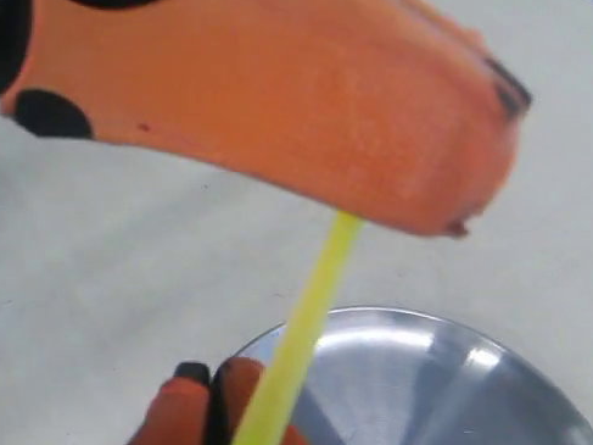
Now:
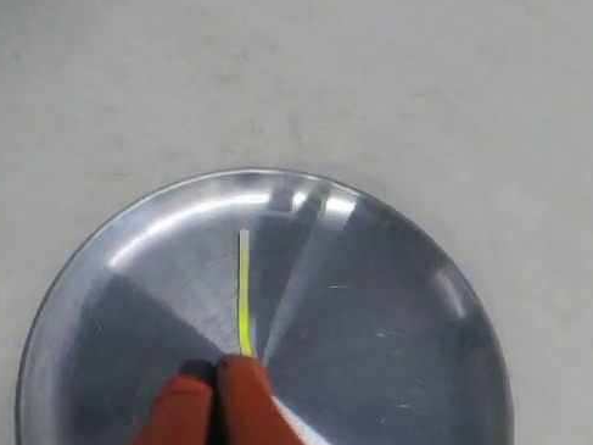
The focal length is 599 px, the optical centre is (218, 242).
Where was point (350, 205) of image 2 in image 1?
[495, 359]
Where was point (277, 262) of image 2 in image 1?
[416, 398]
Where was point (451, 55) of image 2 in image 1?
out of view
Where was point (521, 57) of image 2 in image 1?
out of view
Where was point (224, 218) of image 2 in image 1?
[372, 349]
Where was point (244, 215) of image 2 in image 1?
[390, 349]
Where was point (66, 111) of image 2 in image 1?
[245, 236]
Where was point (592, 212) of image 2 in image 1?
out of view
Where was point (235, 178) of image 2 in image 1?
[386, 315]
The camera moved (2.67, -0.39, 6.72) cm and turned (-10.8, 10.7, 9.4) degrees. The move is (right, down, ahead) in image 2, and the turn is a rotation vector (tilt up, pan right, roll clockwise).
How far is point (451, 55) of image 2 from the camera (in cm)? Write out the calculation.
In image 1: out of view, so can't triangulate
Estimated depth: about 41.6 cm
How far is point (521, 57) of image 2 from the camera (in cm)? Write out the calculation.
In image 1: out of view, so can't triangulate
Estimated depth: about 41.2 cm
